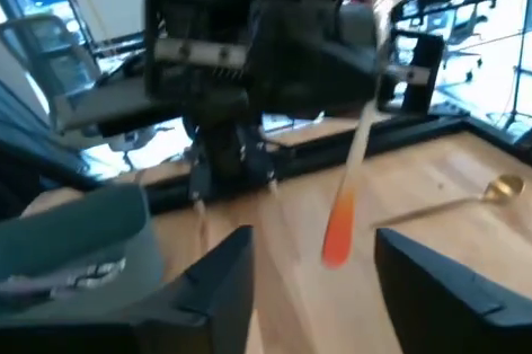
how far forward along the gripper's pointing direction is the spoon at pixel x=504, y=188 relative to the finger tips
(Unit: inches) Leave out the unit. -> 11.3
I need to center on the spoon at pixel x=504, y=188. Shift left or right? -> right
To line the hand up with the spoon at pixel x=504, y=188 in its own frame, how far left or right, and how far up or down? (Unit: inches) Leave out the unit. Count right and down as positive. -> 9.2, 3.9
